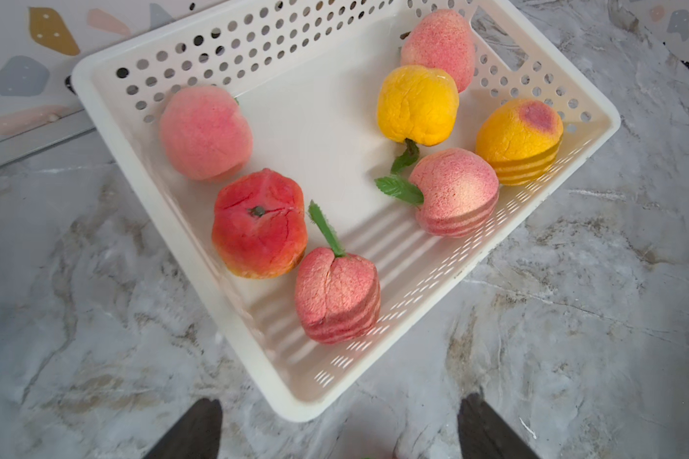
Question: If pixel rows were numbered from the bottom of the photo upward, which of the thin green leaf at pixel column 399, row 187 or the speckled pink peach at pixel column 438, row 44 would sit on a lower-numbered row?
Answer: the thin green leaf

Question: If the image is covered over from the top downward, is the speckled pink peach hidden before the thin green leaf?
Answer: yes

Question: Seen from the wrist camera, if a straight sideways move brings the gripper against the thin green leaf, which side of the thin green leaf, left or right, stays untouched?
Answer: right

